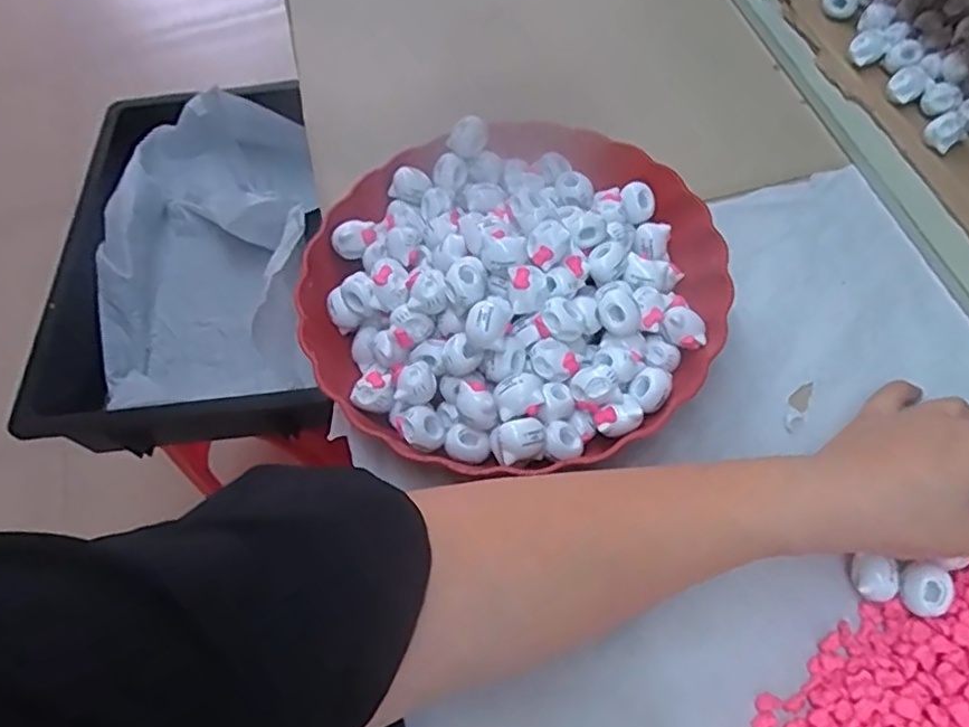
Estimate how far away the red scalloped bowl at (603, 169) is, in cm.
39.8
